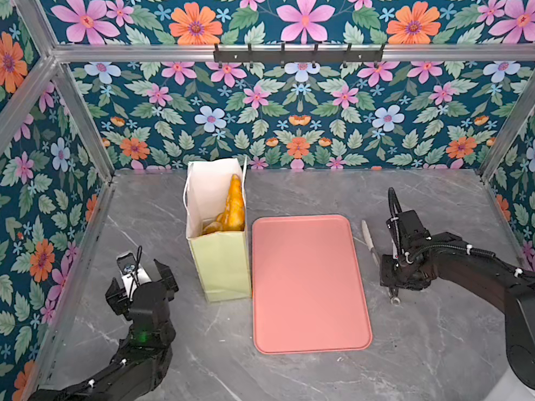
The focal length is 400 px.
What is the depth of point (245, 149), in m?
1.208
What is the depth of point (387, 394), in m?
0.833
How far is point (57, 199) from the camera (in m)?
1.025
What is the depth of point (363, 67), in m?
1.000
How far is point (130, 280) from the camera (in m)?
0.735
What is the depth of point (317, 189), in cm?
120.2
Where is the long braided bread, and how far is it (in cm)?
(232, 218), 89.3 cm
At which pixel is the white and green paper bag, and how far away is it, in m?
(222, 260), 0.834 m
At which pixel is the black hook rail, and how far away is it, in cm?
(249, 56), 94.0 cm
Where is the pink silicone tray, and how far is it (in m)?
(309, 291), 0.972 m
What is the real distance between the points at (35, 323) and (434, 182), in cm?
114.0
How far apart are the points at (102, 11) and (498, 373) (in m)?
1.176
